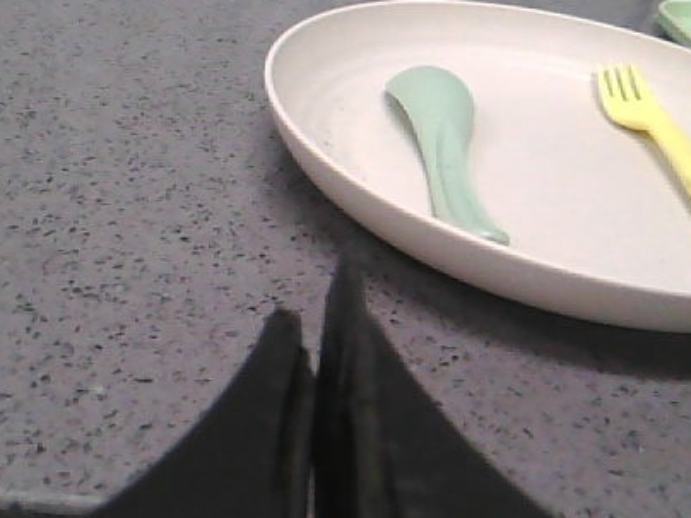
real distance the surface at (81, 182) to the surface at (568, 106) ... 21.4 centimetres
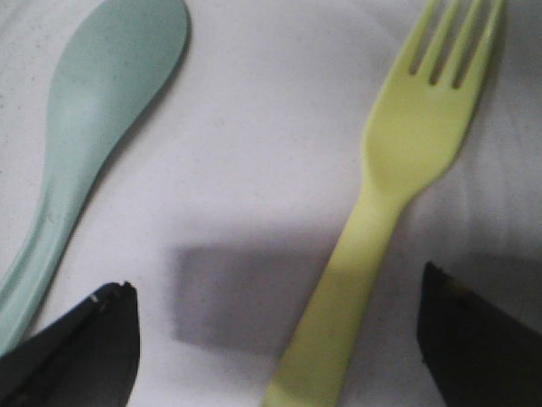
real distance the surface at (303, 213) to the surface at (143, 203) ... 5.5 centimetres
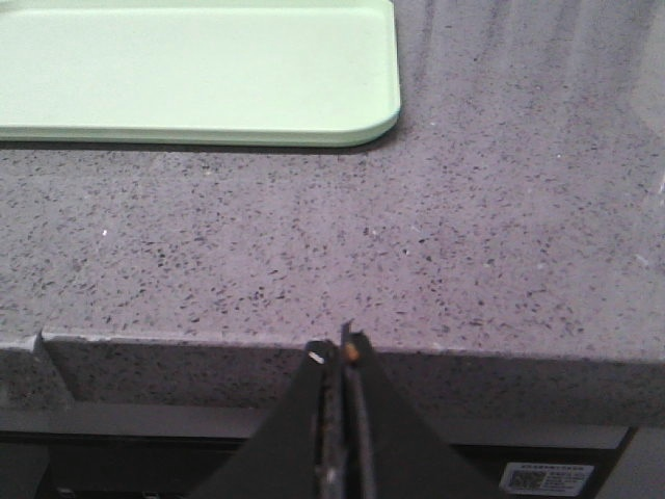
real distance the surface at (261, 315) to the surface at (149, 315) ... 4.0 centimetres
